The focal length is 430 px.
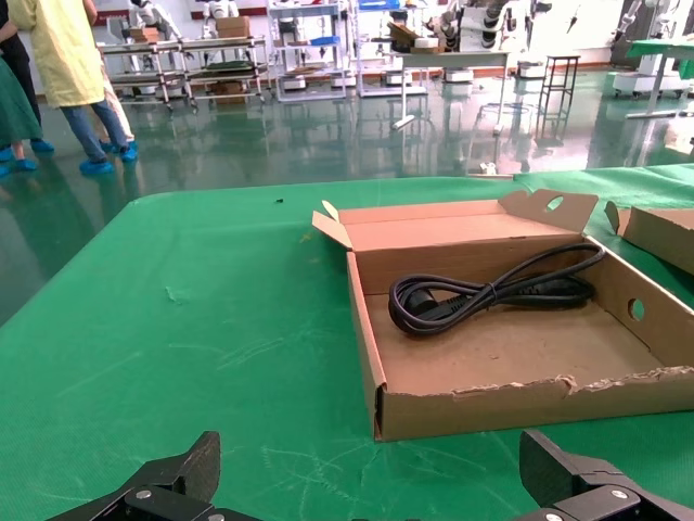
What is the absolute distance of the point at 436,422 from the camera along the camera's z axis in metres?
0.279

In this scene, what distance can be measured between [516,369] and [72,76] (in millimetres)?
2987

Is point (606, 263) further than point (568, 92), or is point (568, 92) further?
point (568, 92)

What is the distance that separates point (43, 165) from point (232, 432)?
3.732 meters

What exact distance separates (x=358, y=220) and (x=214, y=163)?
266.6cm

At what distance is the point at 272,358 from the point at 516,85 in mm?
5054

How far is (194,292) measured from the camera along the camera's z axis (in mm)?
468

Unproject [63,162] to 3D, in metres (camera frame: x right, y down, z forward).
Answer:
(-2.143, -0.734, 3.216)

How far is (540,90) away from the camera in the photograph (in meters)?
4.384

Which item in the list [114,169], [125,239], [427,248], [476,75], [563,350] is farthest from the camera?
[476,75]

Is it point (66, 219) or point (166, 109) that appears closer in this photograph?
point (66, 219)

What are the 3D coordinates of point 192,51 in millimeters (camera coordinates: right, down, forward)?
(-1527, -2082, 4251)

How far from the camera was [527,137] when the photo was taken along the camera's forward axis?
3225mm

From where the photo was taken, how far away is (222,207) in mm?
680

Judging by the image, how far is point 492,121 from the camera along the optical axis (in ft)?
11.983

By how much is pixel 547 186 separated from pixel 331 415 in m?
0.579

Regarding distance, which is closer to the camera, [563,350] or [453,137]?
[563,350]

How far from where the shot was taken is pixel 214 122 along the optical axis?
13.253 feet

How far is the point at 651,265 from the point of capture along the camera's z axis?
1.536ft

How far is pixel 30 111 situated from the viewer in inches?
119.50

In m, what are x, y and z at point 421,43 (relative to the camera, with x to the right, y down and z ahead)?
(0.501, -1.391, 2.745)

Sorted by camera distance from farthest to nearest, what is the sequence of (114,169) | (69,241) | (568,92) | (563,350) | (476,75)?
1. (476,75)
2. (568,92)
3. (114,169)
4. (69,241)
5. (563,350)

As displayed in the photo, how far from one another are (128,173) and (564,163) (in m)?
2.905
